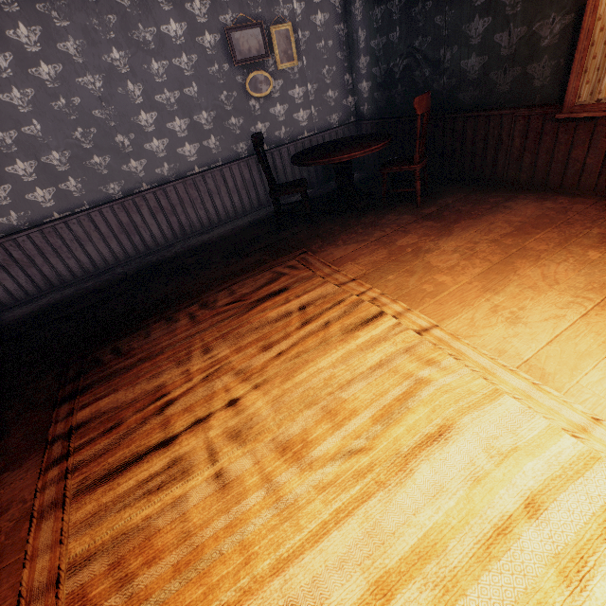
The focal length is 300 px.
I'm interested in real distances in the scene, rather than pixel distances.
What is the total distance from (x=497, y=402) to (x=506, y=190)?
3.27 meters

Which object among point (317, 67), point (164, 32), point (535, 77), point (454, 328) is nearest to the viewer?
point (454, 328)

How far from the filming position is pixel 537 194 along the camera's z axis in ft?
11.4

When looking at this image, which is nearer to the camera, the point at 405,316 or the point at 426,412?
the point at 426,412

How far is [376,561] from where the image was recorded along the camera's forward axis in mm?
1161

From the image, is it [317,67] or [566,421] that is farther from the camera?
[317,67]

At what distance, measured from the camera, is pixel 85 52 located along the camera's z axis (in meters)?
3.61

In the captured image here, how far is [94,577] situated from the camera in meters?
1.34

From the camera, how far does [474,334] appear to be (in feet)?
6.63

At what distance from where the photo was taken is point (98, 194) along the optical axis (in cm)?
423

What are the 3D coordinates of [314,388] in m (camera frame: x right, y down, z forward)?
(0.07, 0.53, 1.89)

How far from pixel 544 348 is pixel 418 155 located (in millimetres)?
2706

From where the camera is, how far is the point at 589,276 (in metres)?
2.23

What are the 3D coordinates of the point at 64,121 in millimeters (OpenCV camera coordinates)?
(-2960, -2253, 3766)

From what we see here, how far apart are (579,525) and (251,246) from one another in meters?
3.73

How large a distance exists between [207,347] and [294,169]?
4087 millimetres

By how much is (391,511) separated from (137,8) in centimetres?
558

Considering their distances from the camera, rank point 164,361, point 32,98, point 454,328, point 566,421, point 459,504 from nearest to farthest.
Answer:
point 459,504
point 566,421
point 454,328
point 164,361
point 32,98

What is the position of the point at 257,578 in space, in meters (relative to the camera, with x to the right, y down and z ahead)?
(-0.18, 1.09, 1.20)

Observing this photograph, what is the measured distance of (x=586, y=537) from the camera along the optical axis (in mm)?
1086

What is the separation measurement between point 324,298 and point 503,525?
6.00 feet

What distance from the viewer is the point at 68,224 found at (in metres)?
4.17
